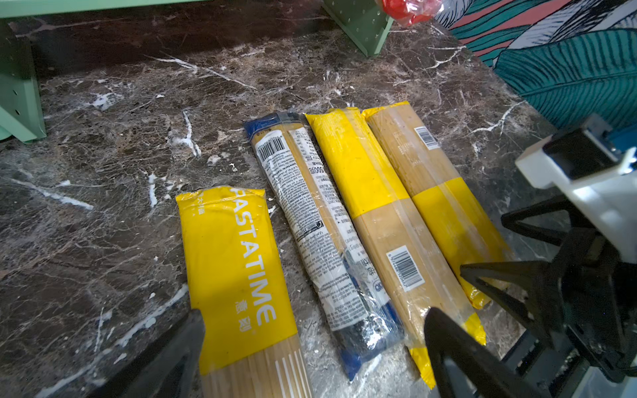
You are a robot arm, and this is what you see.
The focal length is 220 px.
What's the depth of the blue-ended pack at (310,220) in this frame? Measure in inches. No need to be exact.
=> approx. 9 in
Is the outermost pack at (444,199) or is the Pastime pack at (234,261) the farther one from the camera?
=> the outermost pack
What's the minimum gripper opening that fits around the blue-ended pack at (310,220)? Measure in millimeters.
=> approx. 61 mm
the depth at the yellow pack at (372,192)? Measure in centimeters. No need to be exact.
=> approx. 27 cm
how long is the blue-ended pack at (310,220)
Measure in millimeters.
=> approx. 265 mm
